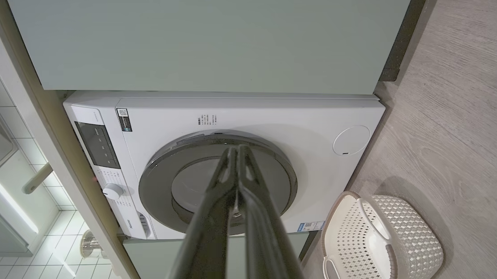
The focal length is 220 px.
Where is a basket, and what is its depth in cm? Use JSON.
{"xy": [387, 224], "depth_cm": 44.7}
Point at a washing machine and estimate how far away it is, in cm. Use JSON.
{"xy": [157, 135], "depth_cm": 54.9}
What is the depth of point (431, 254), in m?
0.412
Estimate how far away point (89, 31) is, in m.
0.417
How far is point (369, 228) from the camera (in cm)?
63.5
